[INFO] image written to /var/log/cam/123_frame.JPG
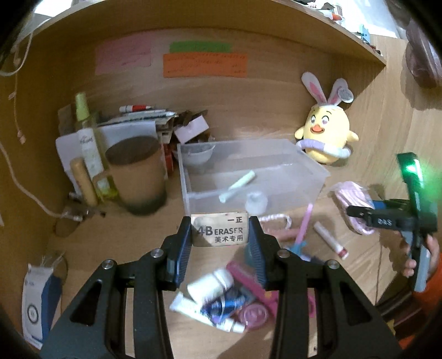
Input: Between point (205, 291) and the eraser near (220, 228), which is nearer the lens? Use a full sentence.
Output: Between the eraser near (220, 228) and point (205, 291), the lens is nearest to the eraser near (220, 228).
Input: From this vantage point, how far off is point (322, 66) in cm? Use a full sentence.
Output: The distance from the camera to point (322, 66) is 39.1 centimetres.
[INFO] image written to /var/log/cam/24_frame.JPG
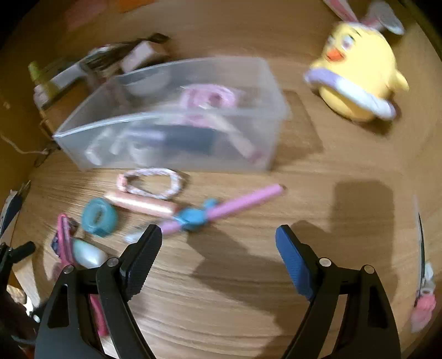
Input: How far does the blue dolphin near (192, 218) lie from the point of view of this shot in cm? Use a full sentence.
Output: Relative to the camera, the blue dolphin near (192, 218) sits at a depth of 13.5 centimetres.
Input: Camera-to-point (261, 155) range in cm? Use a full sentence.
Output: The camera sees point (261, 155) at a depth of 14.6 centimetres.
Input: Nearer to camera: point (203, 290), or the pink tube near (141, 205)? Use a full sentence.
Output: Of the two, point (203, 290) and the pink tube near (141, 205), the one nearest the camera is point (203, 290).
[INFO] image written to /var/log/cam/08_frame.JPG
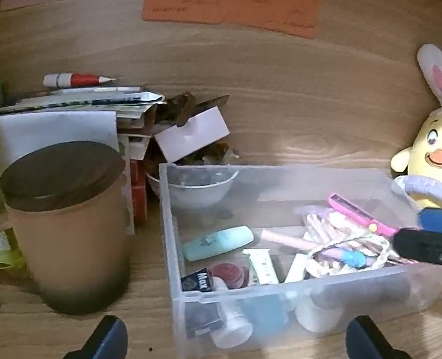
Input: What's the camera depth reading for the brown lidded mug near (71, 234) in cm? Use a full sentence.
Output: The camera is separated from the brown lidded mug near (71, 234) by 17.9 centimetres.
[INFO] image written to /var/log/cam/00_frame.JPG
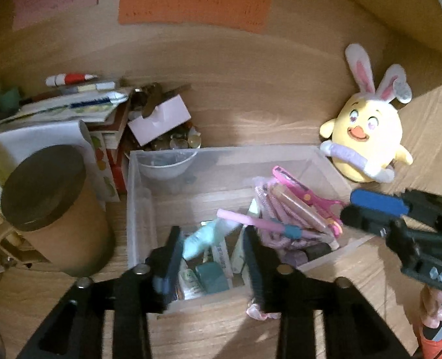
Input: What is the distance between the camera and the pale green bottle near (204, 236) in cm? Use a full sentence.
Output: The pale green bottle near (204, 236) sits 18.8 centimetres from the camera.
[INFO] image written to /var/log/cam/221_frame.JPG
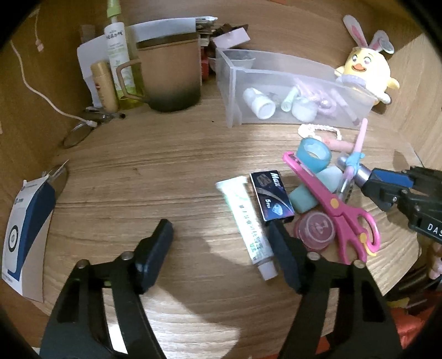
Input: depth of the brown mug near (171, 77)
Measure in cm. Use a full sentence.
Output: In this image, the depth of the brown mug near (171, 77) is roughly 18.8 centimetres.
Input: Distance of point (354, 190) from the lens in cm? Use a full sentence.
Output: The distance from the camera to point (354, 190) comes out to 14.6 centimetres.
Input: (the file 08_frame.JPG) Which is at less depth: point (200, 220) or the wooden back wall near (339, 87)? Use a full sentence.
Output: From the camera's viewpoint, the closer of point (200, 220) and the wooden back wall near (339, 87) is point (200, 220).
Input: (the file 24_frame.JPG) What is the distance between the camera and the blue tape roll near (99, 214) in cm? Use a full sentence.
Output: The blue tape roll near (99, 214) has a depth from the camera of 14.9 centimetres.
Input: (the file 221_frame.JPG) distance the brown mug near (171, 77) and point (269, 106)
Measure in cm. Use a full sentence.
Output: The brown mug near (171, 77) and point (269, 106) are 13.2 centimetres apart.
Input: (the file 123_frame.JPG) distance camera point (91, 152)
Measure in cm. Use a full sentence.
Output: The distance between the lens and point (91, 152) is 21.9 centimetres.
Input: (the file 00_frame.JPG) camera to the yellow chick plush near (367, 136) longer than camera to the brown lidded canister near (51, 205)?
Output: Yes
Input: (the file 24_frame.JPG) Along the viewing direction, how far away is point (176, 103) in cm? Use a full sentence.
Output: Seen from the camera, point (176, 103) lies at a depth of 26.4 centimetres.
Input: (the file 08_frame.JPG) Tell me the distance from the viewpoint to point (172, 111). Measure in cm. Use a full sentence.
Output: Point (172, 111) lies at roughly 33.0 centimetres from the camera.
